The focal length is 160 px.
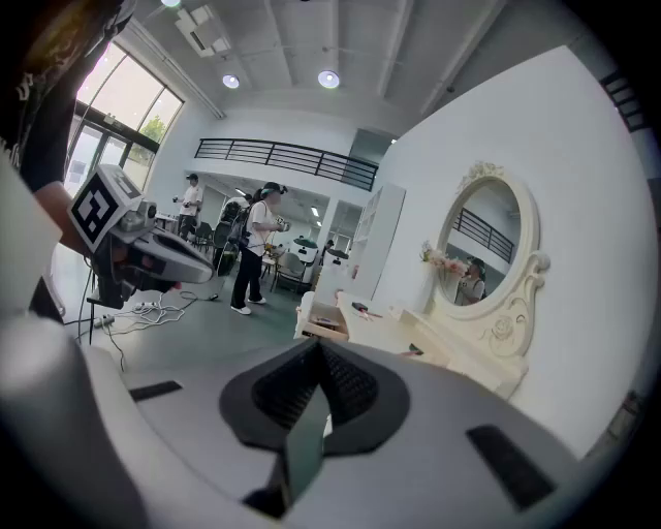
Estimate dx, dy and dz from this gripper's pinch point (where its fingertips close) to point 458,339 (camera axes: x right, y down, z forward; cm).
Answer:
(48.1, 21.5, 30.8)

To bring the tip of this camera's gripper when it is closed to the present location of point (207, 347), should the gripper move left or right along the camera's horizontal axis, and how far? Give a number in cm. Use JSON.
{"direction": "left", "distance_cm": 91.8}

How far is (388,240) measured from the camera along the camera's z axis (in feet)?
5.111

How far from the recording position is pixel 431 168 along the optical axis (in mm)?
1014

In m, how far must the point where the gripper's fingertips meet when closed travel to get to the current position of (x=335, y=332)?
0.521

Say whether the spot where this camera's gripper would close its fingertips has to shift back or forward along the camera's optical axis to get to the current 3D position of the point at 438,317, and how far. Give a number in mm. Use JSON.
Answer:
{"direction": "forward", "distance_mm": 490}

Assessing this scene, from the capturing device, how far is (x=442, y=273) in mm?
658

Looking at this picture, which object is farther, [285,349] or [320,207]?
[320,207]

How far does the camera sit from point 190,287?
1753 mm

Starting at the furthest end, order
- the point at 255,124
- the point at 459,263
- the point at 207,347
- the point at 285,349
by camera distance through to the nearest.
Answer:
the point at 255,124
the point at 207,347
the point at 459,263
the point at 285,349

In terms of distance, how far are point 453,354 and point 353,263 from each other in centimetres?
192.1

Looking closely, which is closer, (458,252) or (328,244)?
(458,252)

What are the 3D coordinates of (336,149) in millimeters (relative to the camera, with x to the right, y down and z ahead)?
(358, -3168, 3758)

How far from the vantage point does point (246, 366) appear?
66 mm

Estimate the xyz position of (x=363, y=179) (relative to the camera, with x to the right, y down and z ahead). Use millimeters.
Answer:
(1073, -2274, 3847)

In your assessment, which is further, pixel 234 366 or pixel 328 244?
pixel 328 244

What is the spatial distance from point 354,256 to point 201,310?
206.4cm

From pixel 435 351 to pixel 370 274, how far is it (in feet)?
3.790

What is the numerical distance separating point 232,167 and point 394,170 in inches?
169.72

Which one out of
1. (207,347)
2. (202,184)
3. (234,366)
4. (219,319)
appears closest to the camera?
(234,366)

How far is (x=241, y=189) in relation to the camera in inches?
179.10

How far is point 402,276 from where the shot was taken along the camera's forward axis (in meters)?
1.111

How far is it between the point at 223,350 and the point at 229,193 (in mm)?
5223

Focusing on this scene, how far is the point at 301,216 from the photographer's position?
197.23 inches

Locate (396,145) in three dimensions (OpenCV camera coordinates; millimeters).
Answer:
(1396, -2269, 2410)

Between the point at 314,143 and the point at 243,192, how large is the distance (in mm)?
2755

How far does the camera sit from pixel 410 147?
1614 millimetres
